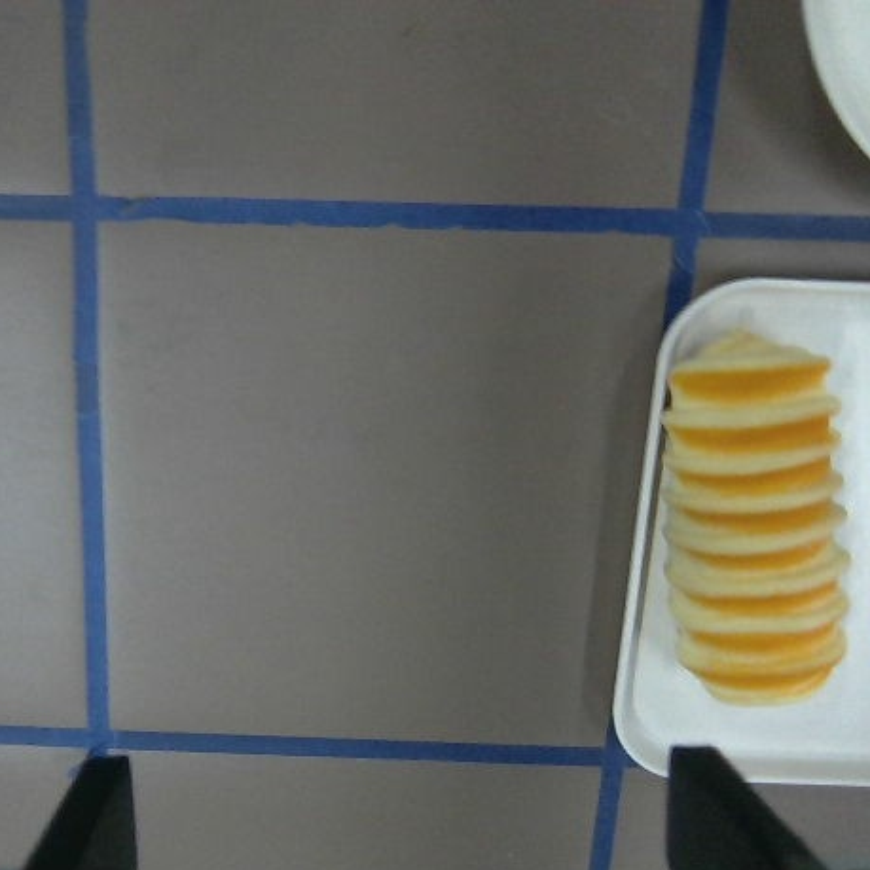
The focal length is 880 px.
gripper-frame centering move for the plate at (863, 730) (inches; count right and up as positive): (9.0, -3.7)
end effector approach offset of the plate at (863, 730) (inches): 9.0
